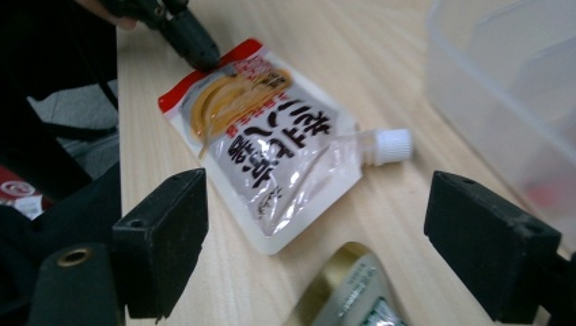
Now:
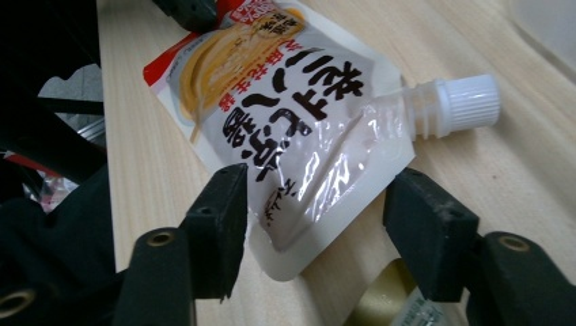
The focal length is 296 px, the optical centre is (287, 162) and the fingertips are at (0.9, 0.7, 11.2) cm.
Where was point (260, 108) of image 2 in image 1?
[257, 137]
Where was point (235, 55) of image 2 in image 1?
[239, 98]
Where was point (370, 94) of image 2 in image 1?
[335, 133]
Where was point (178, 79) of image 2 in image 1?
[190, 110]
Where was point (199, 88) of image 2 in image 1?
[208, 119]
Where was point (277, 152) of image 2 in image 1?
[270, 168]
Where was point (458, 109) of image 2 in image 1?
[389, 147]
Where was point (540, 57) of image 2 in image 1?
[440, 120]
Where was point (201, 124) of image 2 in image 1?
[209, 145]
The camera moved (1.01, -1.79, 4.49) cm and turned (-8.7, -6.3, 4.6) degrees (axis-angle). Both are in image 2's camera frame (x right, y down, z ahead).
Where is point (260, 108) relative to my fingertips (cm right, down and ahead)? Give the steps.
Same point in image 1: (257, 137)
Lens distortion: small
Corrected for the turn = (257, 137) rotated by (8.7, 6.3, -4.6) degrees = (286, 92)
Disparity in x = 286 − 260 = 26 px
Pixels from centre = 286 − 287 = -1 px
Depth = (focal length × move right − pixels from centre × move ahead) / disparity = (296 × 1.01 − (-1) × 4.49) / 26 = (298.96 − (-4.49)) / 26 = 303.45 / 26 = 11.7 cm
Right of the camera = (x − centre x) × depth / focal length = (260 − 287) × 11.7 / 296 = -1.1 cm
Down from the camera = (y − centre y) × depth / focal length = (108 − 162) × 11.7 / 296 = -2.1 cm
Offset = (right, down, depth) − fingertips = (-1.1, -2.1, 11.7) − (0.9, 0.7, 11.2) = (-2.0, -2.8, 0.5) cm
If I closed now, would that point be between the fingertips? no
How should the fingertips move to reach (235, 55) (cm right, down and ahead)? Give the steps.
Same point in image 1: (239, 98)
Lens distortion: small
Corrected for the turn = (239, 98) rotated by (8.7, 6.3, -4.6) degrees = (264, 53)
Disparity in x = 264 − 235 = 29 px
Pixels from centre = 264 − 287 = -23 px
Depth = (focal length × move right − pixels from centre × move ahead) / disparity = (296 × 1.01 − (-23) × 4.49) / 29 = (298.96 − (-103.27)) / 29 = 402.23 / 29 = 13.9 cm
Right of the camera = (x − centre x) × depth / focal length = (235 − 287) × 13.9 / 296 = -2.4 cm
Down from the camera = (y − centre y) × depth / focal length = (55 − 162) × 13.9 / 296 = -5.0 cm
Offset = (right, down, depth) − fingertips = (-2.4, -5.0, 13.9) − (0.9, 0.7, 11.2) = (-3.3, -5.7, 2.7) cm
If I closed now, would that point be between the fingertips? no
